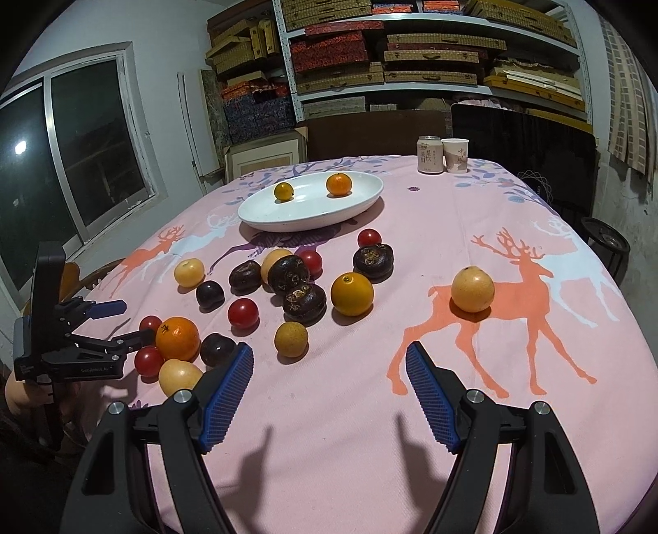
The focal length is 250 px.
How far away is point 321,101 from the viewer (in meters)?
1.28

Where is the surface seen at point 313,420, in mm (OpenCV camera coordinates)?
(-12, 93, 149)

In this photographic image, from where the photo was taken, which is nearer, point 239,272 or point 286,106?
point 239,272

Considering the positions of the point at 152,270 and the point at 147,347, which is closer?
the point at 147,347

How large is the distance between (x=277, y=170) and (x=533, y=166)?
134.7 cm

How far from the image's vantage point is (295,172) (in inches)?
27.83

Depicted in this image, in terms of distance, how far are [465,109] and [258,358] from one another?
1435mm

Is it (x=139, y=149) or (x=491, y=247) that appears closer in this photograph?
(x=491, y=247)

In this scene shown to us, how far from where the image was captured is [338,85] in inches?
45.41

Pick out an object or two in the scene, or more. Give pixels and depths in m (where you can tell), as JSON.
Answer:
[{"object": "white plate", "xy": [288, 220]}, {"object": "small yellow fruit", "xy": [291, 339], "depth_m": 0.188}]

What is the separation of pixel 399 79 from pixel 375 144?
439 millimetres

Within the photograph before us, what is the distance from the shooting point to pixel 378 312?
0.725 ft

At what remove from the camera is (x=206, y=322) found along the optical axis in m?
0.25

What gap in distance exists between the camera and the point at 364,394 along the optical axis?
160 millimetres

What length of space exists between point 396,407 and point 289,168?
78.2 cm

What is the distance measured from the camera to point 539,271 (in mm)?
220

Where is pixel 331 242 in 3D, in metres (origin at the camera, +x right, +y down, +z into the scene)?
(0.000, -0.050, 0.335)

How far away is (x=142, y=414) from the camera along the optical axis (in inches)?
2.41
